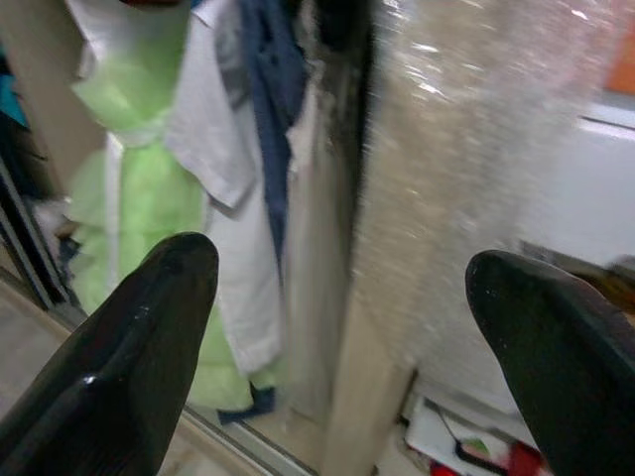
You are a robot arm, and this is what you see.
How far back from the lens is the spot at pixel (252, 158)?
[A] 43.6 centimetres [B] 95.7 centimetres
Answer: [A] 43.6 centimetres
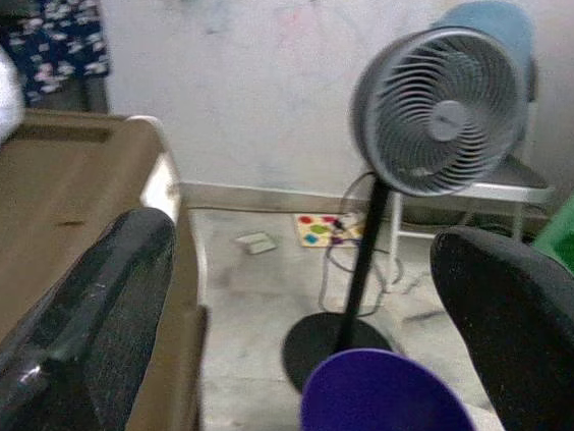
How far back from the lens is the spot at pixel (104, 131)?
[A] 72.9 centimetres [B] 38.4 centimetres
Answer: [B] 38.4 centimetres
